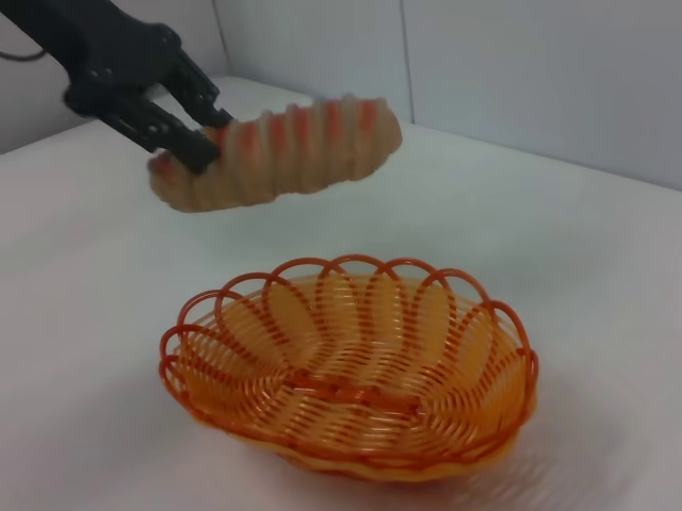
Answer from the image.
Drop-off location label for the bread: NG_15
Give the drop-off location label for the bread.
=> NG_15
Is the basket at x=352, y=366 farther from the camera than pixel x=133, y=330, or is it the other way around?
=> Pixel x=133, y=330
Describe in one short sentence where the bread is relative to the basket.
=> The bread is held above the basket.
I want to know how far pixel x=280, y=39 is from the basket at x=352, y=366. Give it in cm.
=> Roughly 57.3 centimetres
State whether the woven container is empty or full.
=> Empty
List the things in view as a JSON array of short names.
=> ["black gripper", "bread loaf", "orange basket", "white table", "white wall panels"]
